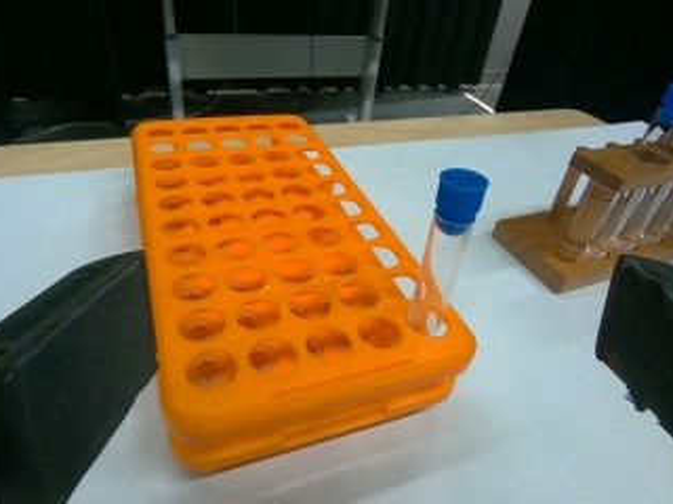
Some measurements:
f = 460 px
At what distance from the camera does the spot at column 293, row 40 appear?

It's about 1636mm away.

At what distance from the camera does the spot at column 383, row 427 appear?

It's about 207mm away.

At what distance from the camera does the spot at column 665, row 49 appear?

It's about 1075mm away.

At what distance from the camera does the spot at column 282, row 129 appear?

It's about 343mm away.

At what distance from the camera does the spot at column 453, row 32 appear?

It's about 2354mm away.

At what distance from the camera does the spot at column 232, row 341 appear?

It's about 173mm away.

